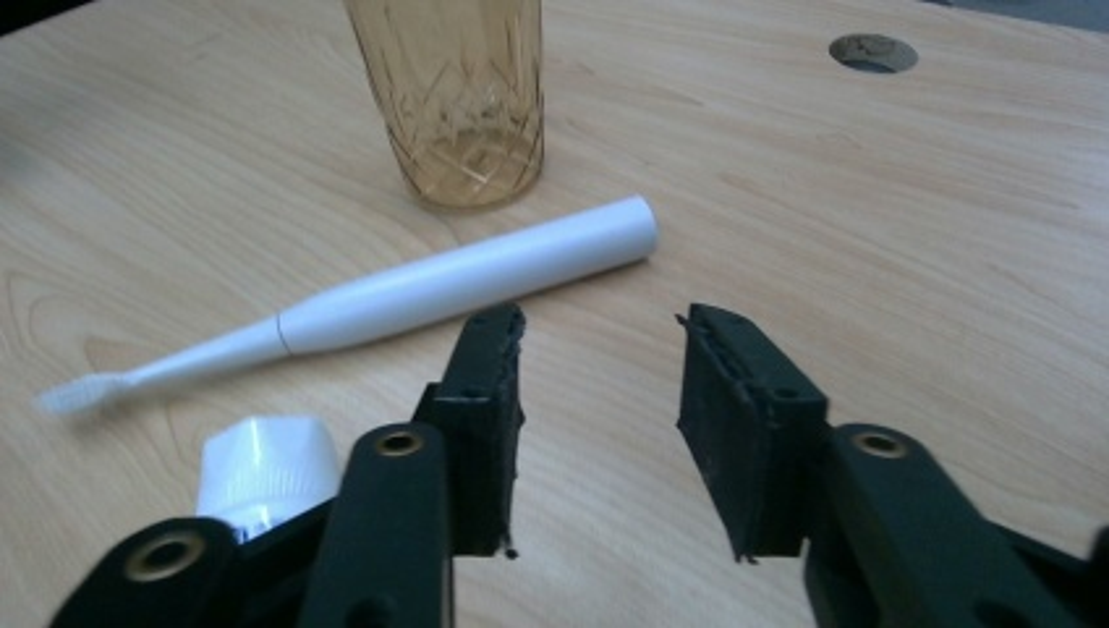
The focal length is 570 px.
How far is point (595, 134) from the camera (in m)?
0.301
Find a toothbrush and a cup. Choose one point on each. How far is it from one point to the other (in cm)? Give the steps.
Toothbrush: at (440, 286), depth ≈ 21.6 cm
Cup: at (451, 51), depth ≈ 21.1 cm
Gap in the image plane ≈ 8.8 cm
Depth gap = 21.6 - 21.1 = 0.5 cm
Total distance = √(gap in the image plane² + depth gap²) = √(8.8² + 0.5²) = 8.8 cm
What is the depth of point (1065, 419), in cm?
18.6
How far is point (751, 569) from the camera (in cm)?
16.3
